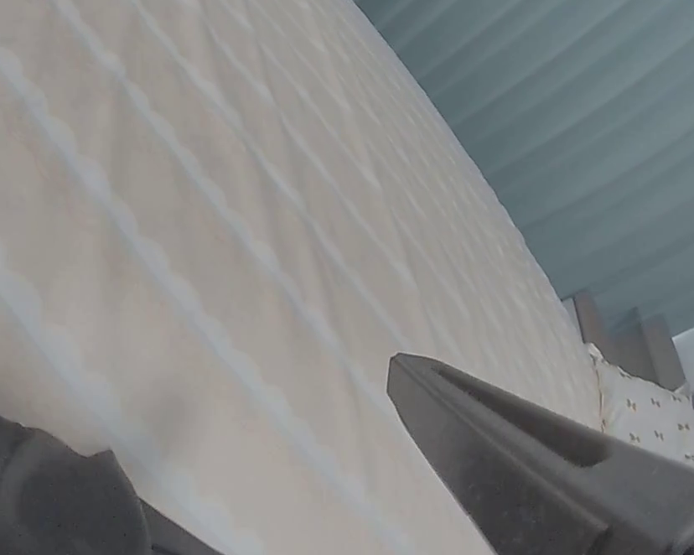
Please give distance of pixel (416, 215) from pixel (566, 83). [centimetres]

96.3 cm

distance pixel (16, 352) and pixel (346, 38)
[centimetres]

71.3 cm

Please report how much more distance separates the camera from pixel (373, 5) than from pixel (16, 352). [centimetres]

100.9 cm

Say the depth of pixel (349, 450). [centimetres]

31.1 cm

